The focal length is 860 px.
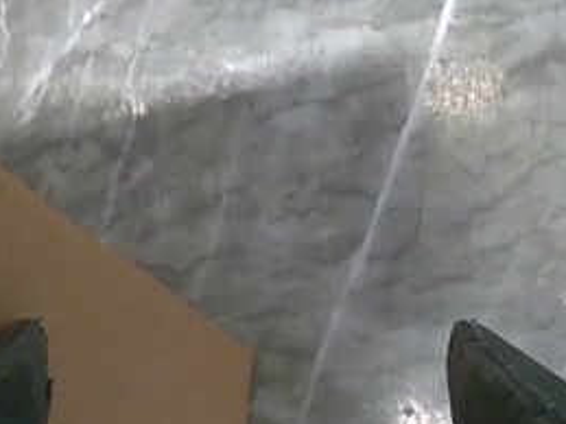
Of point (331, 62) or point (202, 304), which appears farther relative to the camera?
point (202, 304)

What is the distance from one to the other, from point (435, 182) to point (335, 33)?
0.145 ft

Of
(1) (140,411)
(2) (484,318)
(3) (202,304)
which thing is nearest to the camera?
(1) (140,411)

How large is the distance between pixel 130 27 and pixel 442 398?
12.9 cm

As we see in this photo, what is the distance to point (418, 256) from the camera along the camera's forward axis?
0.21m

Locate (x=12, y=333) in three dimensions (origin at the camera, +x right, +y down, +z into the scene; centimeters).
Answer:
(-4.4, 2.0, 13.8)

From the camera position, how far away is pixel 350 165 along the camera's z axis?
0.699 ft

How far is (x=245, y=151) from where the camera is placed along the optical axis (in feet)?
0.74

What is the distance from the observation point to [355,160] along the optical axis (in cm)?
21.2

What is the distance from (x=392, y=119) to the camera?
8.18 inches

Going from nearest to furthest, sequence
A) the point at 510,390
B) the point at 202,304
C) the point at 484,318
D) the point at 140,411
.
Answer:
the point at 510,390
the point at 140,411
the point at 484,318
the point at 202,304

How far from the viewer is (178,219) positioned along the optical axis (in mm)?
235

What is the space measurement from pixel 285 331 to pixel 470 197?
0.06 metres

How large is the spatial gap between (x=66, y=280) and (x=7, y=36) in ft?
0.41

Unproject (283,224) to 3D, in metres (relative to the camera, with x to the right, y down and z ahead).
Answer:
(0.000, 0.003, 0.222)

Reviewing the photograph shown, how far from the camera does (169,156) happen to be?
235 mm

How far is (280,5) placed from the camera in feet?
0.71

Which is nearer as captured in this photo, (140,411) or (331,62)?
(140,411)

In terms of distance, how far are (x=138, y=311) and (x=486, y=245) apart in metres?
0.08

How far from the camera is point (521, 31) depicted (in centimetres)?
19.4

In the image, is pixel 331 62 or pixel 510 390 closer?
pixel 510 390

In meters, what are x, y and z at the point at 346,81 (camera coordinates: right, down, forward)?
(0.015, -0.032, 0.212)

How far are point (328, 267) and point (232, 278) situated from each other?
0.03 metres
